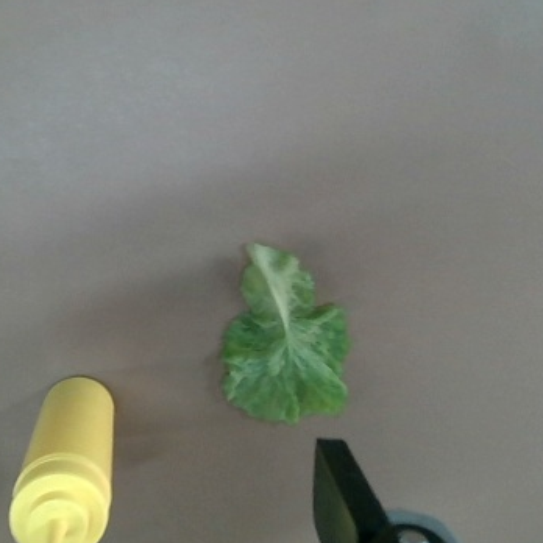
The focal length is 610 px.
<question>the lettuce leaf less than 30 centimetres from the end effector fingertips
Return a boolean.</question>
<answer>false</answer>
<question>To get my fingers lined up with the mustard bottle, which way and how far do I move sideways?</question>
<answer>6.3 centimetres left</answer>
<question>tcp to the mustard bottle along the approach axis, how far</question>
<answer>19.4 centimetres</answer>
